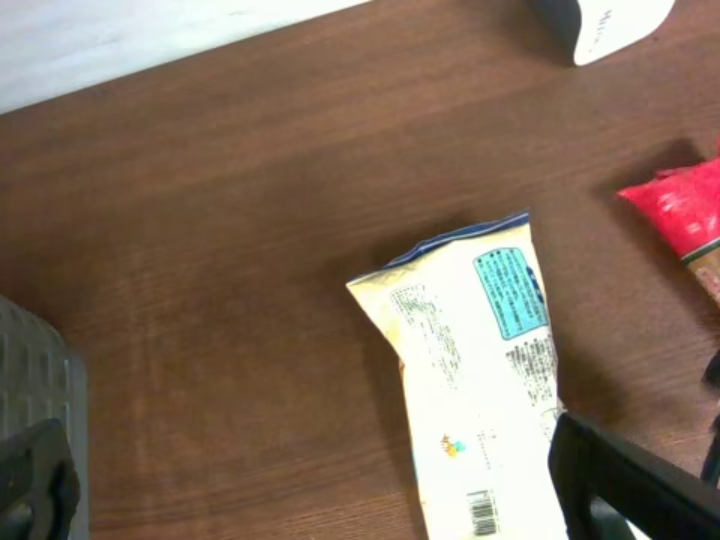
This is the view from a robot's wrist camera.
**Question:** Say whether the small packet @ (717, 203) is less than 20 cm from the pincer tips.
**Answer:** no

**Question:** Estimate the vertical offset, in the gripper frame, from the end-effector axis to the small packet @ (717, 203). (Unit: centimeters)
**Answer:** down 3.1 cm

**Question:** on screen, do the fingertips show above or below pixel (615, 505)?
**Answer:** above

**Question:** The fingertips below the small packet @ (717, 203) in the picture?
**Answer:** yes

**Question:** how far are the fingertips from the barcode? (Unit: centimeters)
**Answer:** 26.0 cm

